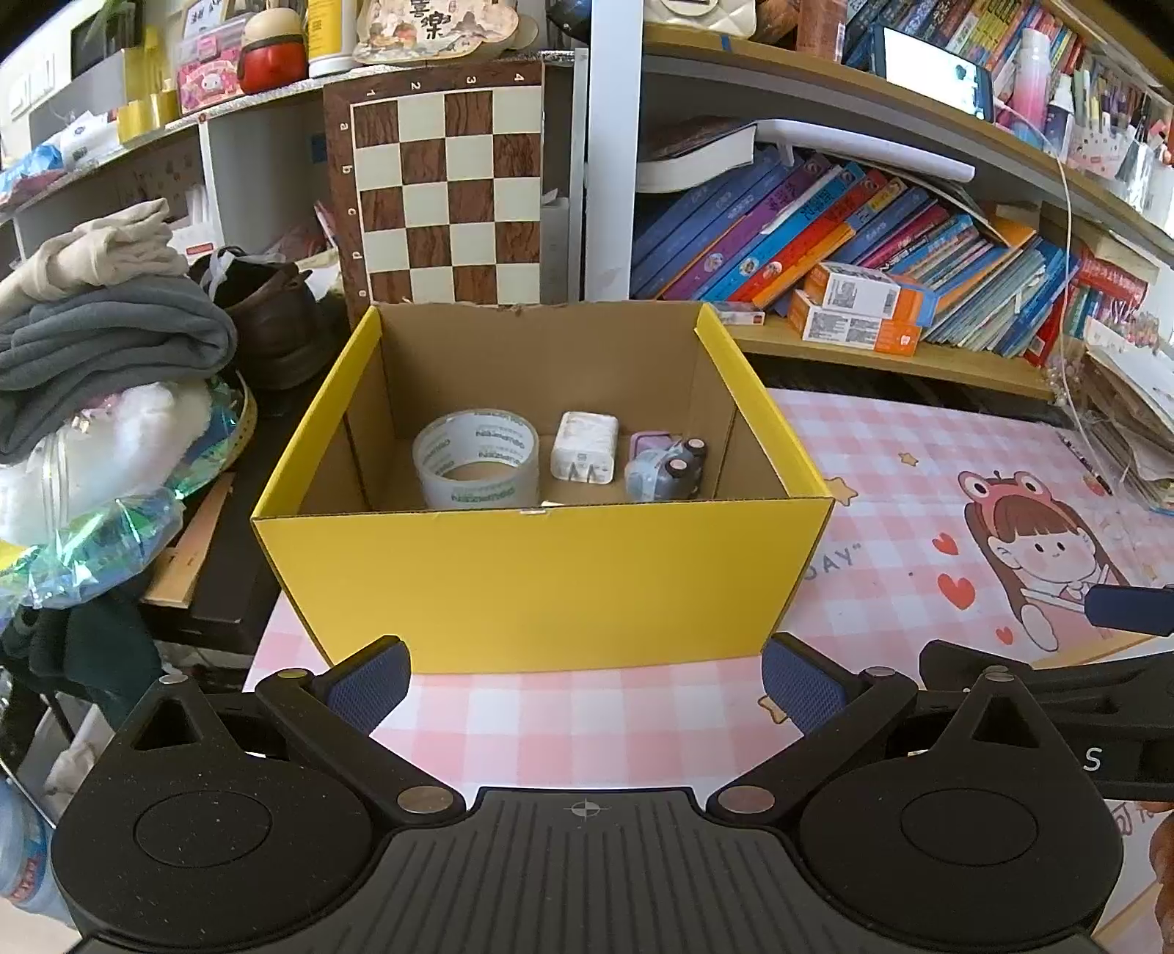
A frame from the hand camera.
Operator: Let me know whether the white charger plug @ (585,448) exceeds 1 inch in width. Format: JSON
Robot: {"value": true}
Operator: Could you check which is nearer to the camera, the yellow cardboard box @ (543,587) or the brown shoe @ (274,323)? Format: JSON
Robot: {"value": "yellow cardboard box"}
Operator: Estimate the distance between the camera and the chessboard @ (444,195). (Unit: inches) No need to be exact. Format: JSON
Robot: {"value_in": 12}
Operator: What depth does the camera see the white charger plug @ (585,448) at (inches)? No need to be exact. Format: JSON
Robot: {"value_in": 15}
